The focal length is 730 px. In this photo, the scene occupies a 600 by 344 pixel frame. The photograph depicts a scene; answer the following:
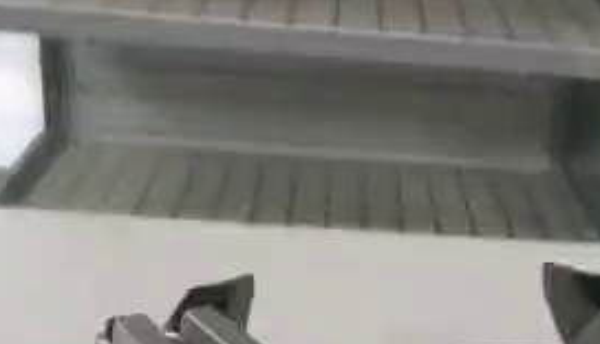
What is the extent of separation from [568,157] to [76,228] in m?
1.05

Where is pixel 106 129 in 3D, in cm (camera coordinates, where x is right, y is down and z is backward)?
(-34.3, -7.9, -136.5)

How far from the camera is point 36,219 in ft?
1.35

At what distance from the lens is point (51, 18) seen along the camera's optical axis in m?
0.92

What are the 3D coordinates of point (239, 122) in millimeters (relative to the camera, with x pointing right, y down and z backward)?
(-106, -91, -1347)

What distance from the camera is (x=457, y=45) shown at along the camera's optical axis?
0.89 meters

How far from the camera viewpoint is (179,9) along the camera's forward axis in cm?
93.3

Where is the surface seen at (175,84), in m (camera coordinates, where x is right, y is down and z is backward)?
(-0.217, -0.156, -1.330)

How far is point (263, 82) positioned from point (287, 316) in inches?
38.97

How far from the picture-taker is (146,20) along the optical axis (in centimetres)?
91.1

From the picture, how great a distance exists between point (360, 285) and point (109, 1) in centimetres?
69.9

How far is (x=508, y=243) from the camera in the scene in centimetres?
40.3

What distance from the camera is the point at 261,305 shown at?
0.35 metres

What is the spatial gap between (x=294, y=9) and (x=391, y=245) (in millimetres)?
614

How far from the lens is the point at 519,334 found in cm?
33.8

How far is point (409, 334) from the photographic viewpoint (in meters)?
0.34

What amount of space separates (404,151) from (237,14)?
0.52 m
